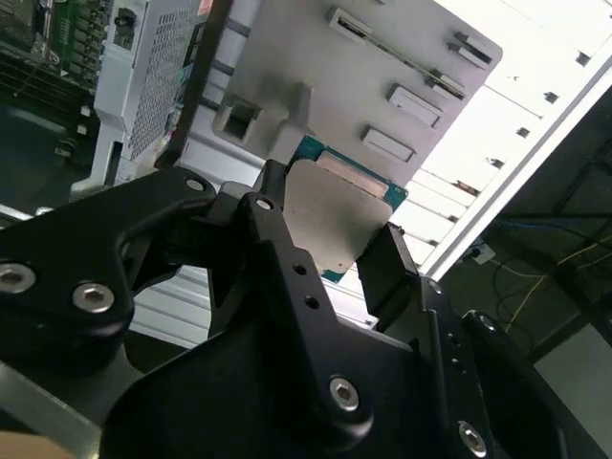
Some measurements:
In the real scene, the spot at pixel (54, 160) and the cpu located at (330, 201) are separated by 317 millimetres, point to point.
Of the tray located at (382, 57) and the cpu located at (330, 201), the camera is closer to the cpu.
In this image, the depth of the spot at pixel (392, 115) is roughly 383 millimetres.
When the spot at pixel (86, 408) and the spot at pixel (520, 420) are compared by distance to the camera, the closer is the spot at pixel (86, 408).
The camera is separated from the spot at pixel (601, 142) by 1184 millimetres.
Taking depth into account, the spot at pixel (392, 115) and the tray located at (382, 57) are 56 millimetres apart.
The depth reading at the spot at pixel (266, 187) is 128 millimetres.
